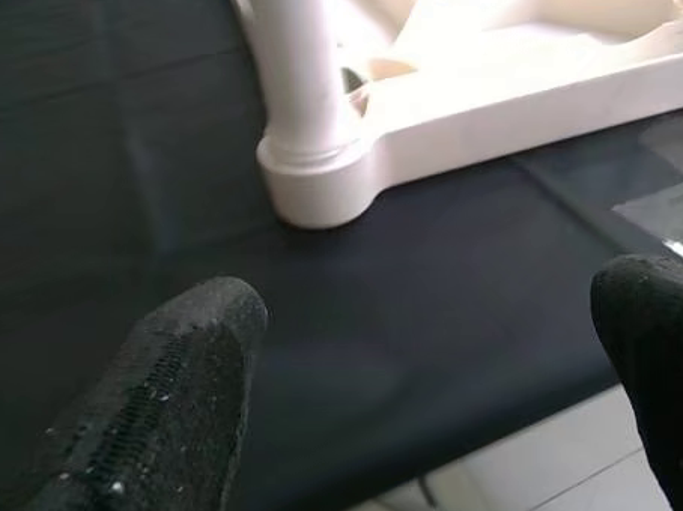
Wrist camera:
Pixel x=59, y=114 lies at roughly 45.9 cm from the camera.
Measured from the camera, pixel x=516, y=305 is 26.4 cm away.
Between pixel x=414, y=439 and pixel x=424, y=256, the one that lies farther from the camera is pixel x=424, y=256.
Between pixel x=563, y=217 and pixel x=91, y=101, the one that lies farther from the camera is pixel x=91, y=101.
